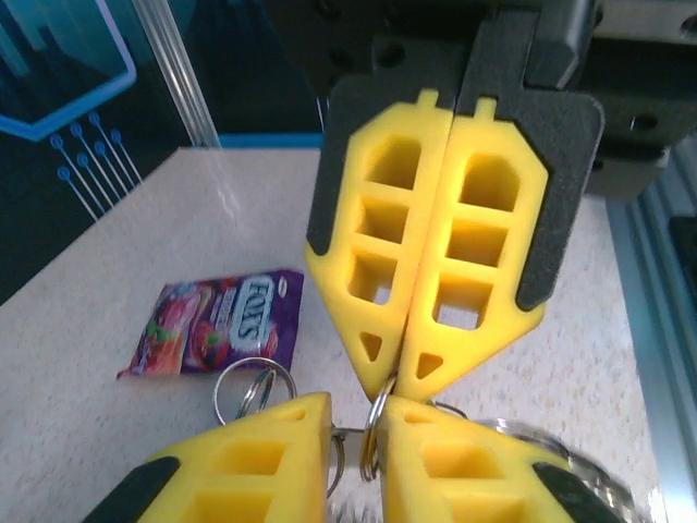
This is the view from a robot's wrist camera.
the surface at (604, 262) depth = 16.9 in
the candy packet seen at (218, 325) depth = 16.0 in
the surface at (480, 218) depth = 3.2 in
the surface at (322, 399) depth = 3.3 in
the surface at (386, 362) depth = 3.5 in
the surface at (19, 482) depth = 13.9 in
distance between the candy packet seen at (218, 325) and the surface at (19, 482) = 8.0 in
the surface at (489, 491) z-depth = 2.3 in
